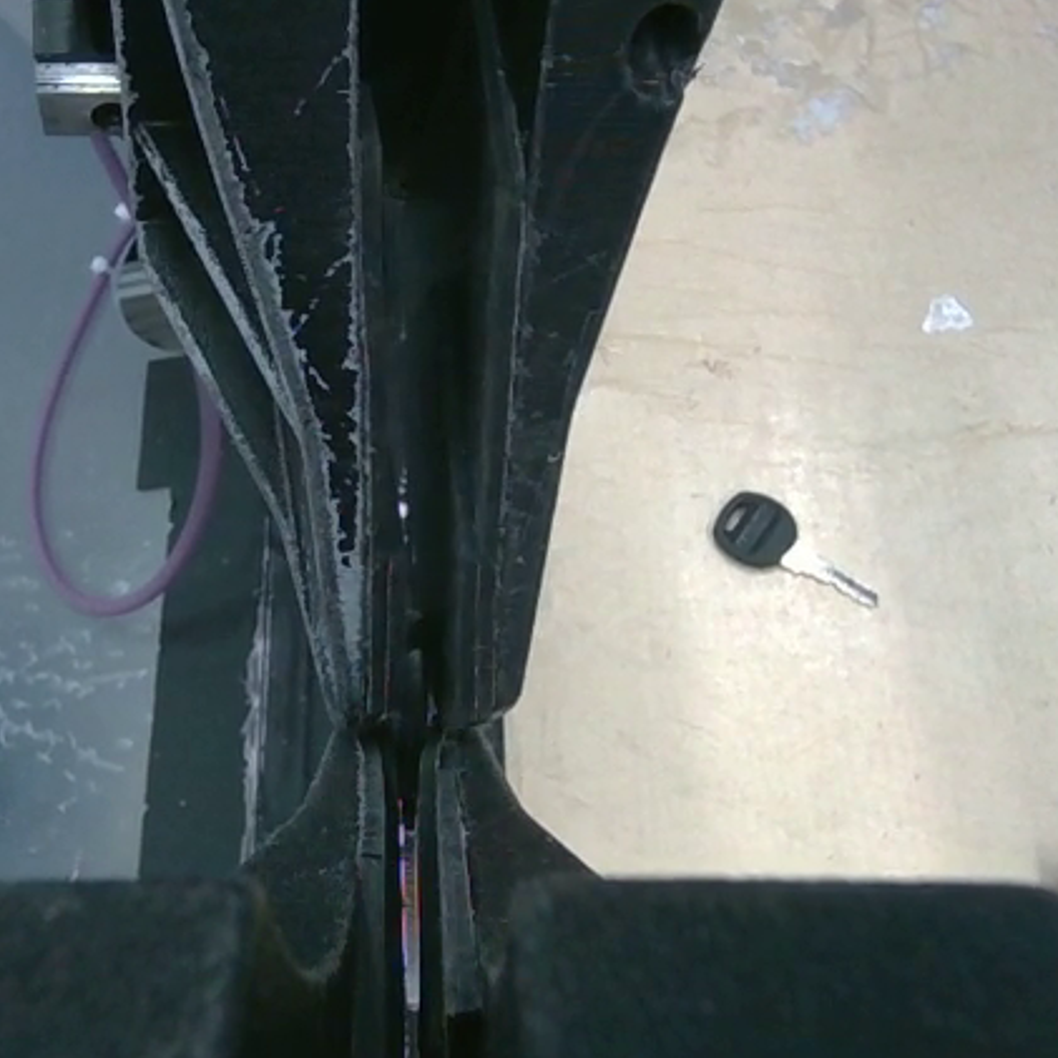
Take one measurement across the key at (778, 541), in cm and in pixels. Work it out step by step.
True size ~ 5.6 cm
Endpoints: (721, 513), (863, 584)
Apparent size = sqrt((863 - 721)**2 + (584 - 513)**2) = 159 px
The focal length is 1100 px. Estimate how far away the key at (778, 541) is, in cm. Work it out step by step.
Depth = focal length * true size / apparent size = 1100 * 5.6 / 159 = 38.7 cm
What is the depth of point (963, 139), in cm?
43.7
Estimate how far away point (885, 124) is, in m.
0.449
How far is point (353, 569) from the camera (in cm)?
12.1
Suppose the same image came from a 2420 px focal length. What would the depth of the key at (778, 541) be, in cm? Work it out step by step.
Depth = focal length * true size / apparent size = 2420 * 5.6 / 159 = 85.2 cm
